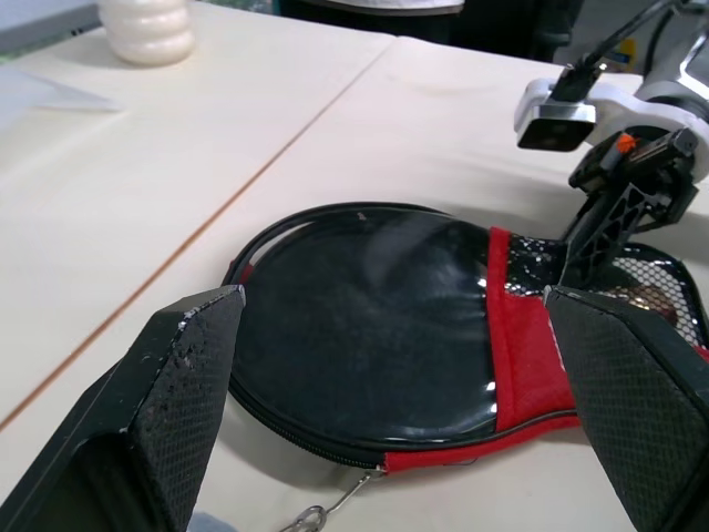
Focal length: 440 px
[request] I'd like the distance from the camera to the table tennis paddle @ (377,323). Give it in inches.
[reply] Estimated at 9.5 inches.
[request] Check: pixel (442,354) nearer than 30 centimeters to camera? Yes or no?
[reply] Yes.
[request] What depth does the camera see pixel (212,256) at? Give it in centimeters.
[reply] The camera is 29.0 centimeters from pixel (212,256).
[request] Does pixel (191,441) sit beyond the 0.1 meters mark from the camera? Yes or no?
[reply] No.
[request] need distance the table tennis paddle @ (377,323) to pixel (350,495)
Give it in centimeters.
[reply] I'd say 8.7 centimeters.
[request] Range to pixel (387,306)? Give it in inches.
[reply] Roughly 9.7 inches from the viewpoint.
